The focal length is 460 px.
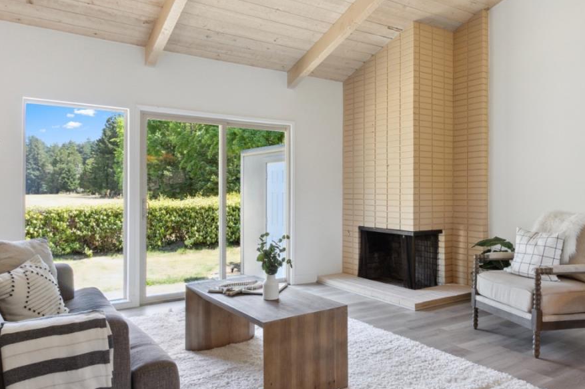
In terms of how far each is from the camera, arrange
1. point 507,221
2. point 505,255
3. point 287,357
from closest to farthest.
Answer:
point 287,357, point 505,255, point 507,221

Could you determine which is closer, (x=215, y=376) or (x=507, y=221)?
(x=215, y=376)

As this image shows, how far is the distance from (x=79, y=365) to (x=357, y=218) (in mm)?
4455

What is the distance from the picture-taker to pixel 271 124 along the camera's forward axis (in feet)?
18.0

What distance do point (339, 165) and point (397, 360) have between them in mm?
3292

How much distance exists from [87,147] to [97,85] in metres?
0.60

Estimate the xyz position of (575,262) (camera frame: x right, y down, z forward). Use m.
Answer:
(2.16, 0.52, 3.39)

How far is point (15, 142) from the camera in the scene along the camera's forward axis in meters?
4.08

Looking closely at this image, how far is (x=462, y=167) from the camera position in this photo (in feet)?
17.2

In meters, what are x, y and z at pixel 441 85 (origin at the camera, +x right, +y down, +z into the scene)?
(1.74, -1.27, 5.19)

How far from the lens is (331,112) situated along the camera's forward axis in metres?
5.94

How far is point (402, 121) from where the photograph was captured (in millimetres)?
5083

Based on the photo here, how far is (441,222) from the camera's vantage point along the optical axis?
5.18m

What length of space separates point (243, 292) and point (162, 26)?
2499mm

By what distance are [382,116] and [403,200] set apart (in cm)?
107

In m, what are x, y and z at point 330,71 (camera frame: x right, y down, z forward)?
(0.49, -1.56, 5.72)

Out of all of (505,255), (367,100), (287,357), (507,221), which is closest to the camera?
(287,357)

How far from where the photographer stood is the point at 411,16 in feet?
15.9

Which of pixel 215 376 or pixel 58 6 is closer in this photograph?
pixel 215 376

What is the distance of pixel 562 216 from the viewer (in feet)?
12.3

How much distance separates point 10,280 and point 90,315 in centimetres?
75

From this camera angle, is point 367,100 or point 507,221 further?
point 367,100

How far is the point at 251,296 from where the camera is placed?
3.04 metres
